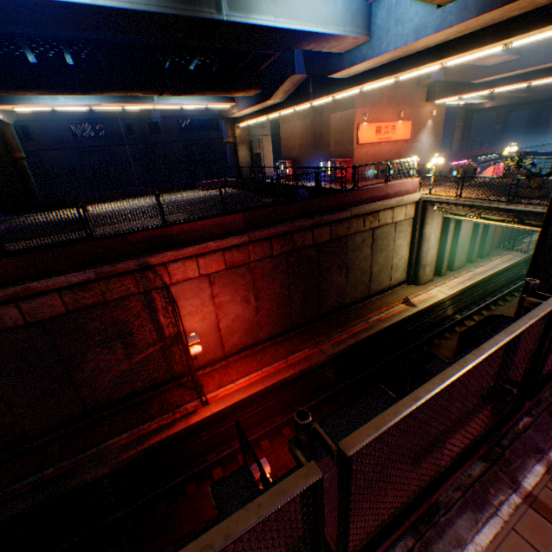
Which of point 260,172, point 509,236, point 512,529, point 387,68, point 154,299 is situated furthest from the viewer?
point 260,172

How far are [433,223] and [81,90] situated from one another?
77.2ft

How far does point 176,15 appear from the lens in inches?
363

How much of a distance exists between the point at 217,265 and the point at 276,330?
528 centimetres

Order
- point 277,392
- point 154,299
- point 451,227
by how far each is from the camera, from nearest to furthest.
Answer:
point 154,299 < point 277,392 < point 451,227

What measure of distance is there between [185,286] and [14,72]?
1606 centimetres

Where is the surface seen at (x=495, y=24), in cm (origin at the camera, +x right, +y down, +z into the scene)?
(802, -919, 1014)

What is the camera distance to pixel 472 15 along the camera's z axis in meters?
9.49

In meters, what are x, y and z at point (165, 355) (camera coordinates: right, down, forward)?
(-4.97, 3.58, 12.42)

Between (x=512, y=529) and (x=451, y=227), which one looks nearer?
(x=512, y=529)

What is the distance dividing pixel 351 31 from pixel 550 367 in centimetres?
1527

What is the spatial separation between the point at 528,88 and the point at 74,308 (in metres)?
60.2

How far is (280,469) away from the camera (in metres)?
10.3

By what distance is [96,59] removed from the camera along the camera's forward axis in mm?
16692

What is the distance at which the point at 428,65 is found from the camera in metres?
12.5

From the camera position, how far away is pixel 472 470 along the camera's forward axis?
3095mm

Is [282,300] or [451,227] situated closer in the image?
[282,300]

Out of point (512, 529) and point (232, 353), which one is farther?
point (232, 353)

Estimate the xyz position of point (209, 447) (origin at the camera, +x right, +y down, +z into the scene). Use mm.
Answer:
(-2746, 7056, 11388)

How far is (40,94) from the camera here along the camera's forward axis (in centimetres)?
1715

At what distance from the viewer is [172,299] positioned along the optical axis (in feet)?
34.8

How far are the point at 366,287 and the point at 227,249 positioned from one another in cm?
1004

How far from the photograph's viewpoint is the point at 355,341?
14708 millimetres
